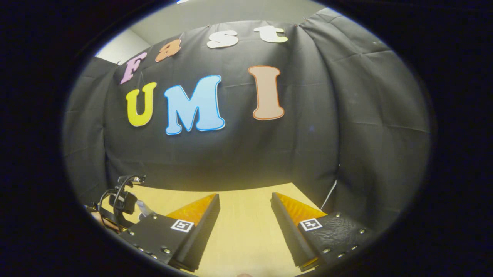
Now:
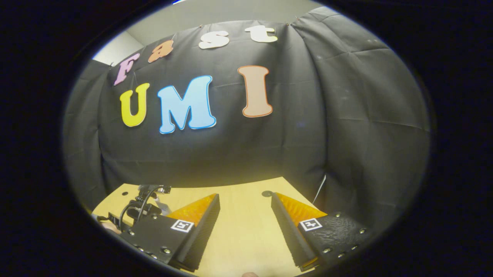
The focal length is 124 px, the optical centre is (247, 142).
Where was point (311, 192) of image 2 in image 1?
[320, 199]
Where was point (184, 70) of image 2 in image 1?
[192, 70]
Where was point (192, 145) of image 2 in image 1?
[199, 147]
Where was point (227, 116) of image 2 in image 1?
[236, 118]
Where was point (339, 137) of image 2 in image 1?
[351, 142]
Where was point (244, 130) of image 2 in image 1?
[254, 134]
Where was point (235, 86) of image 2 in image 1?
[246, 87]
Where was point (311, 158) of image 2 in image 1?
[323, 164]
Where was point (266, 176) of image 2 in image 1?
[276, 182]
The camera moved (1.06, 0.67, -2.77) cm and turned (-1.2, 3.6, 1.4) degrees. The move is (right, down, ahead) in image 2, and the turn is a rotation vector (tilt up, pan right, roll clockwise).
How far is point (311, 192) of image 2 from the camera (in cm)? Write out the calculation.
Same point in image 1: (320, 199)
Lens distortion: too large to triangulate
Estimated depth ~ 59.6 cm
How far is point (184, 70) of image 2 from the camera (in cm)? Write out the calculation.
Same point in image 1: (192, 70)
Lens distortion: too large to triangulate
Estimated depth ~ 53.7 cm
